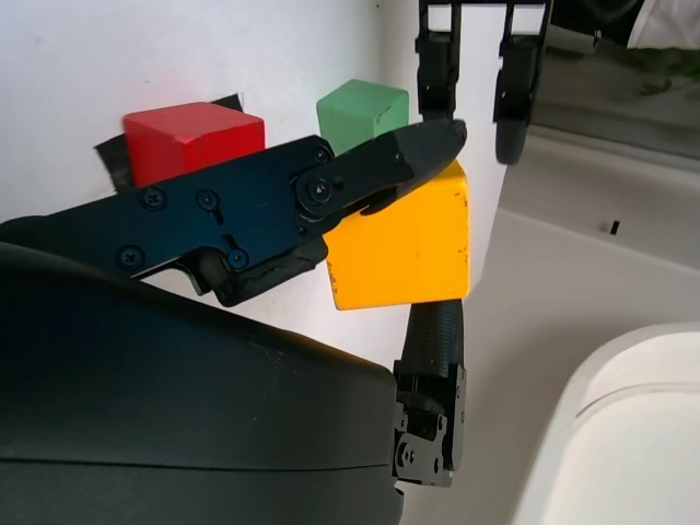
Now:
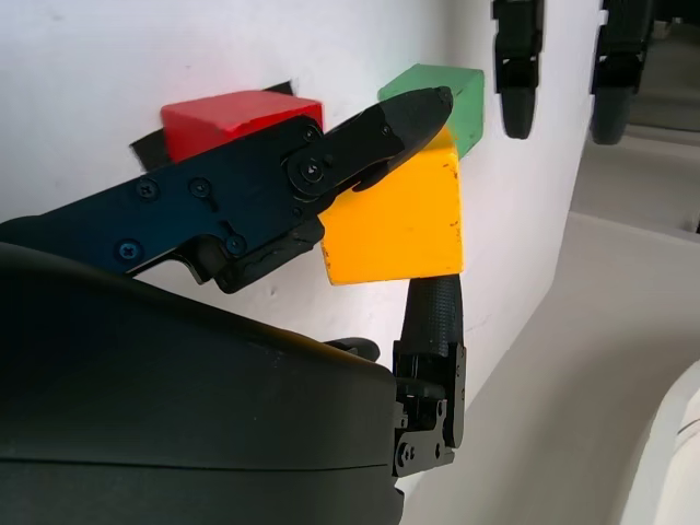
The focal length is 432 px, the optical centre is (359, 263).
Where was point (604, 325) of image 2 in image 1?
[525, 316]
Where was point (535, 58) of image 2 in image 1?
[451, 84]
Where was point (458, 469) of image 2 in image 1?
hidden
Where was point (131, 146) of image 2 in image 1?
[95, 148]
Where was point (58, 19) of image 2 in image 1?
[37, 41]
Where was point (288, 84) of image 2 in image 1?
[235, 98]
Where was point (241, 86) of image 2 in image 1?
[193, 99]
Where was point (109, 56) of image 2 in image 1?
[79, 72]
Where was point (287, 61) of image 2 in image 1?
[234, 77]
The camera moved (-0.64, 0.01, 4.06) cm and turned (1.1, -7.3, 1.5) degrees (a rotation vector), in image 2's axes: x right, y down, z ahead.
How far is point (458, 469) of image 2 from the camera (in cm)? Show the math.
Match in image 1: hidden, so can't triangulate
Estimated depth ≈ 79.4 cm
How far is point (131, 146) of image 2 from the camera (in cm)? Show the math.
Match in image 1: (95, 148)
Lens distortion: small
Corrected for the turn = (95, 148) rotated by (-1.1, 7.3, -1.5) degrees = (164, 170)
Shift in x = 164 − 131 = 33 px
Pixels from centre = 164 − 359 = -195 px
Depth = (focal length × move right − pixels from centre × move ahead) ÷ shift = (432 × (-0.64) − (-195) × 4.06) ÷ 33 = (-276.48 − (-791.7)) ÷ 33 = 515.22 ÷ 33 = 15.6 cm
